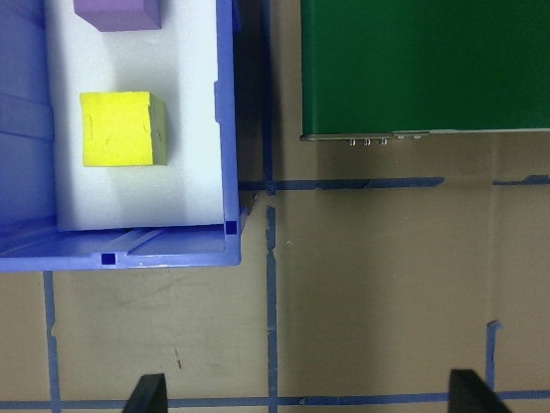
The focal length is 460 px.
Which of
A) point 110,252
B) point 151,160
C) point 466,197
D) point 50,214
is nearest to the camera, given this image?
point 110,252

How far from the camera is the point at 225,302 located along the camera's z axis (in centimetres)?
49.7

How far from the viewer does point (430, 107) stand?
41.2 cm

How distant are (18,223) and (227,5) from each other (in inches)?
9.83

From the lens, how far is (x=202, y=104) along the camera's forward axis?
444mm

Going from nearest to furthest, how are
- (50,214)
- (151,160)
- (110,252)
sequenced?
1. (110,252)
2. (151,160)
3. (50,214)

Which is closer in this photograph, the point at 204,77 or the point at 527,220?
the point at 204,77

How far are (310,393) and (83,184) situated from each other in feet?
1.074

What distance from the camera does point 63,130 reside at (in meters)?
0.446

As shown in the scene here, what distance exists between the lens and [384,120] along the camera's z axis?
1.351 ft

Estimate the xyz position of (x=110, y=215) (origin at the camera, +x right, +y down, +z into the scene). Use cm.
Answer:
(-16.1, 0.9, 45.1)

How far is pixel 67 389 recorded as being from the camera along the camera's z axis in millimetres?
505

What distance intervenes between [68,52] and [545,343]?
57.9 centimetres

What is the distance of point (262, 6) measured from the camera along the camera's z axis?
471 mm

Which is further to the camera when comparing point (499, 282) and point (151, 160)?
point (499, 282)

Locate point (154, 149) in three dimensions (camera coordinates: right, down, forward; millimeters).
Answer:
(-105, -49, 402)

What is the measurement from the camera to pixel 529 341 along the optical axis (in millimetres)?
501

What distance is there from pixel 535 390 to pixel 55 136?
1.879 feet

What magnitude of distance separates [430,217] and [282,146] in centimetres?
17.3

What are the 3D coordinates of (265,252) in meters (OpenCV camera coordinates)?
(-0.011, 0.049, 0.492)

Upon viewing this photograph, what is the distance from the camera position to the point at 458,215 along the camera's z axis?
19.26 inches

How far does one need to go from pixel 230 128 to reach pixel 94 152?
5.06 inches
